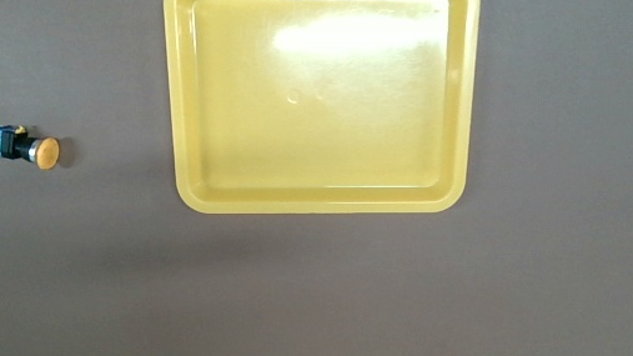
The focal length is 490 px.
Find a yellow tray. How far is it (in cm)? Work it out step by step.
Location: (321, 79)
Edge pixels: (170, 90), (473, 88)
Span in the image = √((473 - 170)² + (90 - 88)²) = 303 px
Physical span ≈ 33.2 cm
Distance from the camera = focal length · physical span / span in the image = 490 · 33.2 / 303 = 53.7 cm
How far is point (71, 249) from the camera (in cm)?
60.8
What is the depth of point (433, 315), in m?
0.622
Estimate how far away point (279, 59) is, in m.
0.544
